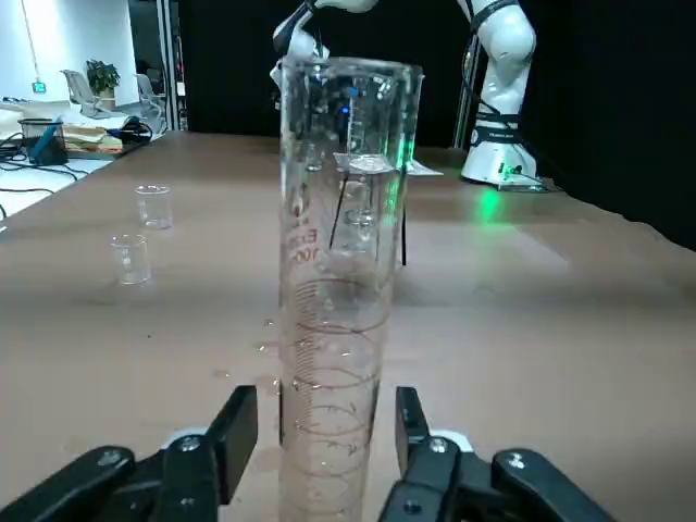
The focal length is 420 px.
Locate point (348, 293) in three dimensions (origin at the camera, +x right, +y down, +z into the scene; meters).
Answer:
(0.000, 0.006, 0.105)

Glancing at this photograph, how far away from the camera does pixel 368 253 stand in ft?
0.332

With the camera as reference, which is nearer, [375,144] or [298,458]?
[375,144]

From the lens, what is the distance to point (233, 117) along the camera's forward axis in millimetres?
1649

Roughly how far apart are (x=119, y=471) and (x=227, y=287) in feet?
1.345

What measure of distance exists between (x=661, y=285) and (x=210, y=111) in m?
1.565

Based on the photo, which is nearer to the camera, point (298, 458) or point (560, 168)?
point (298, 458)

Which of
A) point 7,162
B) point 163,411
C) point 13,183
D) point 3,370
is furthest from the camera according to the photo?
point 7,162

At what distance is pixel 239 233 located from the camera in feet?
2.176

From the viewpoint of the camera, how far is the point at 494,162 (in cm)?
112.3

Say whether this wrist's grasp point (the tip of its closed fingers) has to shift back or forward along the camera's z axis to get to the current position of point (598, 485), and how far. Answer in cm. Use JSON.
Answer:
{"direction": "forward", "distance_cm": 12.4}

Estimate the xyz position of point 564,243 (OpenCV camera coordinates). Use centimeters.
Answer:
(38.1, -4.3, 74.5)

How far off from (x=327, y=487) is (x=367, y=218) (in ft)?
0.287

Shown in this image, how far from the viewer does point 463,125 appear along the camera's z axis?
5.698 feet

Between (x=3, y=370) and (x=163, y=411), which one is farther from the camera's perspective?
(x=3, y=370)

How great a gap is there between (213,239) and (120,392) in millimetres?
336

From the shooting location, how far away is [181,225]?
674mm

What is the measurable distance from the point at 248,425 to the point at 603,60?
1.209 meters

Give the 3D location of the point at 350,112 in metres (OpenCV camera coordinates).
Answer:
(0.000, -0.032, 0.088)

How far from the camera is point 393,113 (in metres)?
0.089

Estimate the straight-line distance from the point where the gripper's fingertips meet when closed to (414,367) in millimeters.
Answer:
241

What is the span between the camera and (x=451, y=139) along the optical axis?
1.777 metres

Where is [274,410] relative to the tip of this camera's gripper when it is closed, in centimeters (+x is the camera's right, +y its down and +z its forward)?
(-4.9, 5.9, 16.5)

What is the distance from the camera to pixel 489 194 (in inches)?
41.54

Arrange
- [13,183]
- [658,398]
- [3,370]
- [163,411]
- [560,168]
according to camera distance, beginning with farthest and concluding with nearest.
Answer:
[560,168], [13,183], [658,398], [3,370], [163,411]

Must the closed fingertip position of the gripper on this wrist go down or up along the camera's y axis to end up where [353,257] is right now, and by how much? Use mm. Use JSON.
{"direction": "up", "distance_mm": 53}

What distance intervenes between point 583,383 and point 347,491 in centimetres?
32.6
